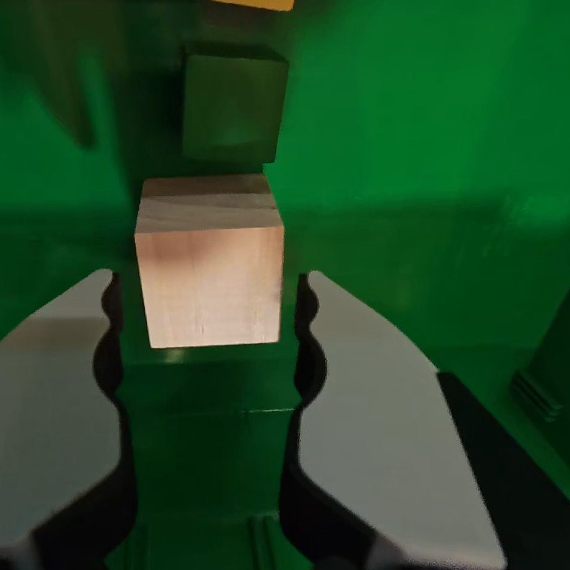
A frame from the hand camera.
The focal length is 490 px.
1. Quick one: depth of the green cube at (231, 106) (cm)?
12.4 centimetres
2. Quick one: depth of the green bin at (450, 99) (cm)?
16.4 centimetres
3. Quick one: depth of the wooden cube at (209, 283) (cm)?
13.0 centimetres
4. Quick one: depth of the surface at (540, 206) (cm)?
19.4 centimetres
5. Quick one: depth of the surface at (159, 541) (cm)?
17.2 centimetres
